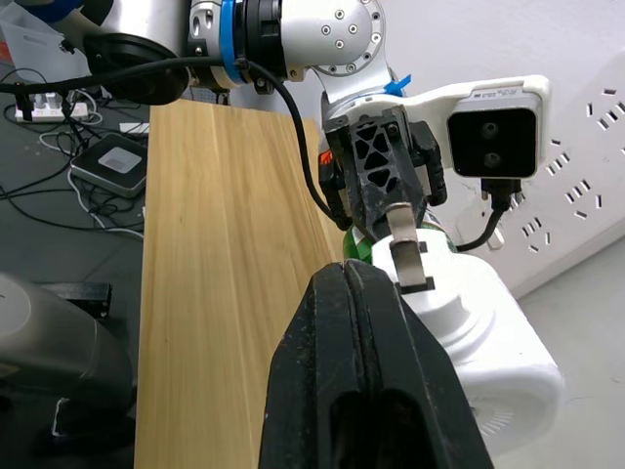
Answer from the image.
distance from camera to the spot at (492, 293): 11 cm
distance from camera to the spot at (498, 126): 19 cm
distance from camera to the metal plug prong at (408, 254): 10 cm
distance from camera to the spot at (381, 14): 24 cm
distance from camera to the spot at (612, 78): 24 cm
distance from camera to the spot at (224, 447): 33 cm
